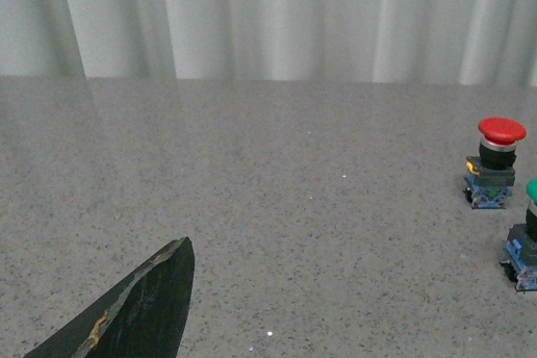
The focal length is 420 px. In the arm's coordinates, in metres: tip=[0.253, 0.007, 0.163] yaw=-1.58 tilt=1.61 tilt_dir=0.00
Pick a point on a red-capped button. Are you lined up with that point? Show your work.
Red-capped button: pixel (496, 161)
Spot straight below the gripper: below the image
Error right in the image ≈ 0.142 m
Error up in the image ≈ 0.229 m
Image right, in the arm's axes = (cos(yaw), sin(yaw)) = (cos(-1.58), sin(-1.58)) = (-0.009, -1.000)
Image up, in the arm's axes = (-sin(yaw), cos(yaw)) = (1.000, -0.009)
Move = error right · image right + error up · image up = 0.142 · (-0.009, -1.000) + 0.229 · (1.000, -0.009) = (0.228, -0.144) m
Target = tip + move = (0.253, 0.007) + (0.228, -0.144) = (0.481, -0.137) m
Distance to move = √(0.228² + (-0.144)²) = 0.270 m
Lined up (within 0.02 m)? 0.270 ≥ 0.02, so no
